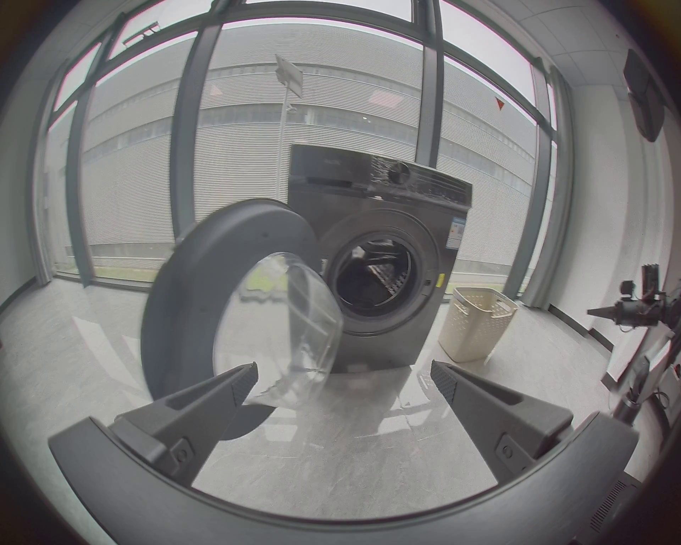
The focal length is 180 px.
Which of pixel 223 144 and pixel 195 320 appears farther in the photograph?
pixel 223 144

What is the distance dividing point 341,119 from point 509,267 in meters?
2.11

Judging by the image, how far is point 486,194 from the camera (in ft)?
3.79

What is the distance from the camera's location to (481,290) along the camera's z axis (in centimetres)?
96.3

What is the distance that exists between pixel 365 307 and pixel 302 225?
17.25 inches

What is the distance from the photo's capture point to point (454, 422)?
0.53m

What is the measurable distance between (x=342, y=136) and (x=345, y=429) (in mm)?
1431

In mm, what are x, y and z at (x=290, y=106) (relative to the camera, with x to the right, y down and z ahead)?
(-290, -978, 827)

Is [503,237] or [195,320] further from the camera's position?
[503,237]

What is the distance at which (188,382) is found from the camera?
0.15 m

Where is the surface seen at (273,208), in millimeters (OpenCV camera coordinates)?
(-98, -96, 258)

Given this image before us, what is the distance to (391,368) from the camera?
0.79 metres

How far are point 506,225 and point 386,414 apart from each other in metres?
1.84

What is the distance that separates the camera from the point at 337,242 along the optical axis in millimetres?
521

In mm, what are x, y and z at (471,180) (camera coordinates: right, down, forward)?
(969, -678, 1085)

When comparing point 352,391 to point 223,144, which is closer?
point 352,391

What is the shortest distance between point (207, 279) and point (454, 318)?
1.05 metres

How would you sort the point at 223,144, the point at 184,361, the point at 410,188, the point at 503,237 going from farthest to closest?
the point at 503,237, the point at 223,144, the point at 410,188, the point at 184,361

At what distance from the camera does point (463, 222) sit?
0.55 m

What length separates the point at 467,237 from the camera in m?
1.30

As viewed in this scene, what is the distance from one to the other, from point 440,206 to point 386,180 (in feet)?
0.64

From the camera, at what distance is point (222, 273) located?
0.18 metres

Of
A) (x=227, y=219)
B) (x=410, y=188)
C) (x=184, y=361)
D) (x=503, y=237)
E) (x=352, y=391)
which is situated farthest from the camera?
(x=503, y=237)
